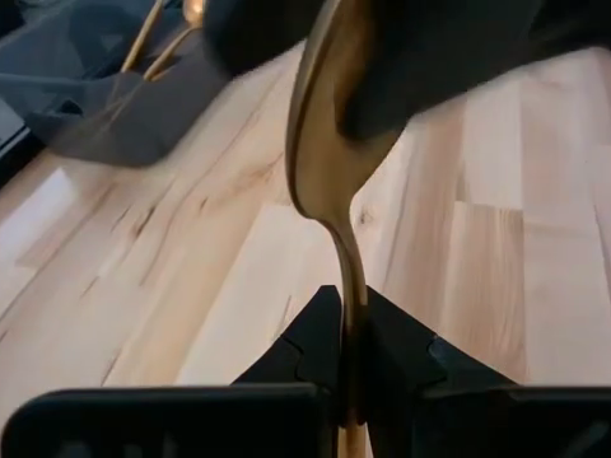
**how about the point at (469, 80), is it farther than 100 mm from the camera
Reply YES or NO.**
NO.

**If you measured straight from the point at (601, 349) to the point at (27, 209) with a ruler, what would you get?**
393 mm.

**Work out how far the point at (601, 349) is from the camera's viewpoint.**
205 mm.

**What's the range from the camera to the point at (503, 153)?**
306 mm.

